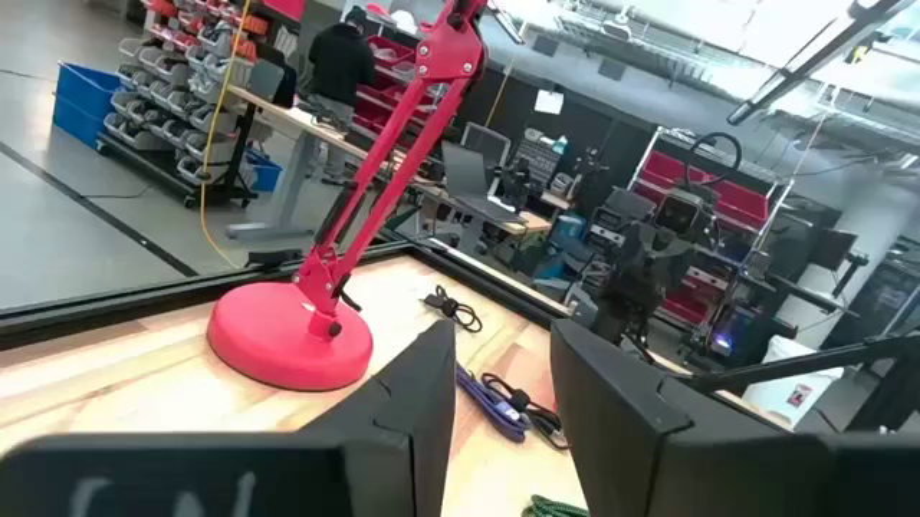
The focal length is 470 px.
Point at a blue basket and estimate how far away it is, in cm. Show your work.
Position in the image: (88, 86)
Edges: (74, 135), (91, 69)
Size in pixels = sqrt((91 - 74)**2 + (135 - 69)**2) = 68 px
True size ~ 45.1 cm
Distance = focal length * true size / size in pixels = 470 * 45.1 / 68 = 311.7 cm
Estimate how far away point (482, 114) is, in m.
5.262
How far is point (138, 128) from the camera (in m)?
2.963
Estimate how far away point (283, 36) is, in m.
2.828
